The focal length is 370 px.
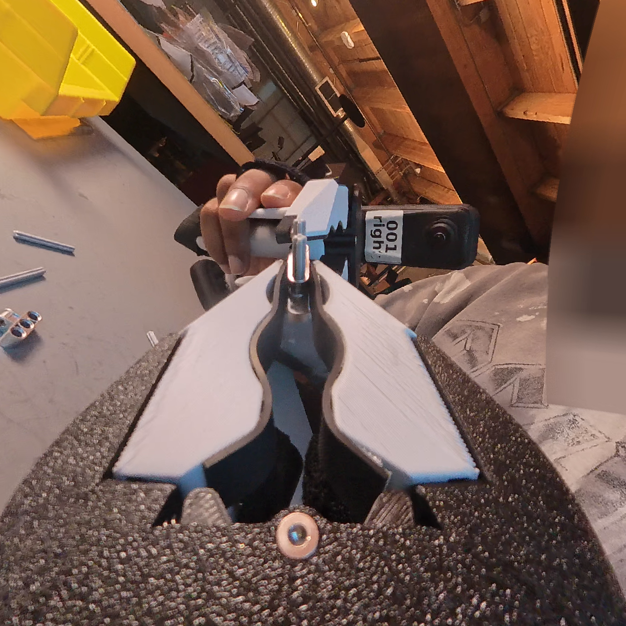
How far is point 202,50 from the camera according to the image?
23.05 inches

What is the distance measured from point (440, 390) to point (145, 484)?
61 millimetres

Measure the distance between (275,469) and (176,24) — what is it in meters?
0.736

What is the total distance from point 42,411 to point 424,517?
0.550 feet

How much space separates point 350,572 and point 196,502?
2.6 centimetres

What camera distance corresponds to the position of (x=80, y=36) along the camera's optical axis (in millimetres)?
425

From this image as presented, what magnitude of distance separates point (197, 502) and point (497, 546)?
4.6cm

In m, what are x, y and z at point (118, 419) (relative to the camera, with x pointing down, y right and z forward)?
(0.021, -0.039, 0.073)

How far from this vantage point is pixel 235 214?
198mm

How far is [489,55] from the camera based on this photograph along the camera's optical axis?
12.321 feet

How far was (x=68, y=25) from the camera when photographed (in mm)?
271

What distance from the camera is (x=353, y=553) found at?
5.1 cm

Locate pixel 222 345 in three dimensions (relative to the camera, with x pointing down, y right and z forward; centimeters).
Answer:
(0.8, -2.3, 9.3)

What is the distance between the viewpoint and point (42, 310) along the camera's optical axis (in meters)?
0.197

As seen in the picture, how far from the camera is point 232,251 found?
23.8 centimetres

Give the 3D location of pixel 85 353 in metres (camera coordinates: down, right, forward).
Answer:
(0.023, -0.127, 0.201)

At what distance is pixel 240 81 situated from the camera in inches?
25.89
